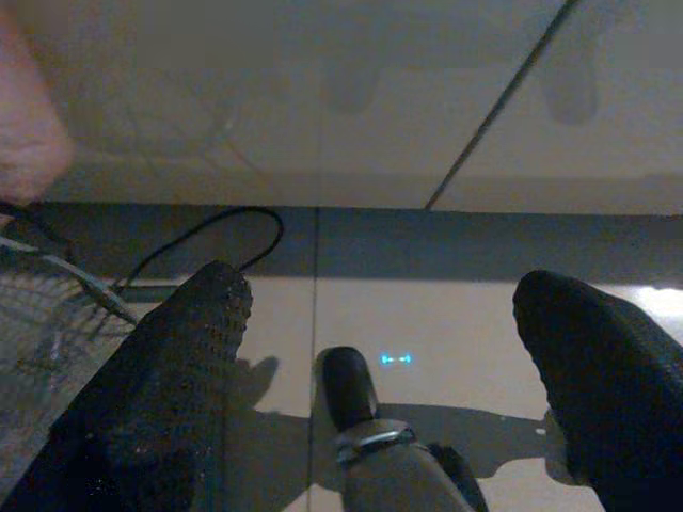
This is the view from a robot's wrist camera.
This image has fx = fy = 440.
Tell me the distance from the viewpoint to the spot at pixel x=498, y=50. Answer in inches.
10.1 in
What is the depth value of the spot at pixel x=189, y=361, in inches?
2.8 in
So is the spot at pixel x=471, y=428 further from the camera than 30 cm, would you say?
Yes
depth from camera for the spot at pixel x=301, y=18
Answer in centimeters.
22.9 cm
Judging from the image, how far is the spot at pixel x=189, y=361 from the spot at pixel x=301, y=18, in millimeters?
216 mm
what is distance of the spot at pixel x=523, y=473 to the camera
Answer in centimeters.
59.6 cm
